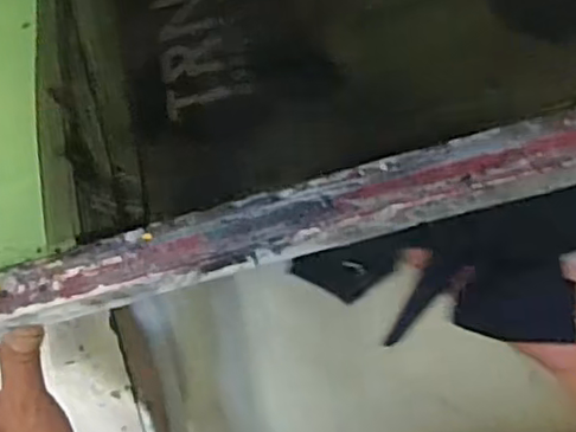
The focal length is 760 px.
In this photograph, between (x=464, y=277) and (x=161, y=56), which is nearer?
(x=464, y=277)

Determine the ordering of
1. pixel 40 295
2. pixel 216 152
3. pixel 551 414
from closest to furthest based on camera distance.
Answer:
pixel 40 295, pixel 216 152, pixel 551 414

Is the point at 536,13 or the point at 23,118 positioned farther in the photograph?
the point at 23,118

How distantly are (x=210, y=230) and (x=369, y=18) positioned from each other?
0.559 ft

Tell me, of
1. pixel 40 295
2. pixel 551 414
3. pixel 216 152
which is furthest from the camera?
pixel 551 414

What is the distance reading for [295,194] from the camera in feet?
1.313

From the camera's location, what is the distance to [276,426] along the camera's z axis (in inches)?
23.94

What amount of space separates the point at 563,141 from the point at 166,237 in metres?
0.210

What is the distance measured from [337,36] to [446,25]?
66 millimetres

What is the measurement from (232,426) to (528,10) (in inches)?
14.99

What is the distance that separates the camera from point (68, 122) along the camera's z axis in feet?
1.583

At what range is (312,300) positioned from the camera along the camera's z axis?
597 mm

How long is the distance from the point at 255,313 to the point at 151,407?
109 millimetres

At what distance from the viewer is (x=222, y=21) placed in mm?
490

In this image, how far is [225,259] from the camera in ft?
1.323

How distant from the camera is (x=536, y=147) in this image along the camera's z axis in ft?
1.248

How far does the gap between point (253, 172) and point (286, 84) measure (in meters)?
0.060

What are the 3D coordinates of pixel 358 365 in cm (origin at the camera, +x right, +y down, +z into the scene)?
(5.5, 11.7, 59.5)

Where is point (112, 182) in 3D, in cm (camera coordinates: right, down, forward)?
(-10.4, -2.0, 46.1)

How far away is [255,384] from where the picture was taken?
610mm

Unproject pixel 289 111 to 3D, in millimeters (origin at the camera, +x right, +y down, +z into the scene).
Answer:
(1, -61, 448)

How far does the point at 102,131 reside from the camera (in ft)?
1.559
